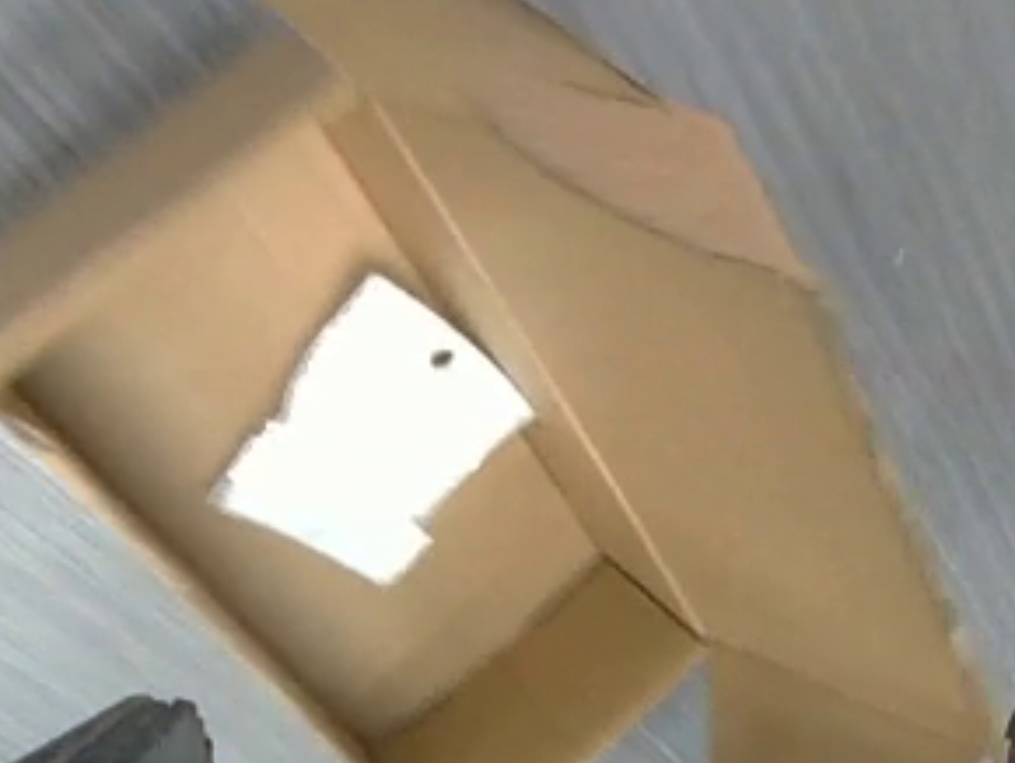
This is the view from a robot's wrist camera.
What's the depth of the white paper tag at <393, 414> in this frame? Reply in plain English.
Seen from the camera, the white paper tag at <393, 414> lies at a depth of 338 mm.
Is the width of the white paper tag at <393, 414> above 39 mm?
yes
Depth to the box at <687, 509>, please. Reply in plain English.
The box at <687, 509> lies at roughly 310 mm from the camera.
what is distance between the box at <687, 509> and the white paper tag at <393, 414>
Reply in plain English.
The estimated distance from the white paper tag at <393, 414> to the box at <687, 509> is 80 mm.
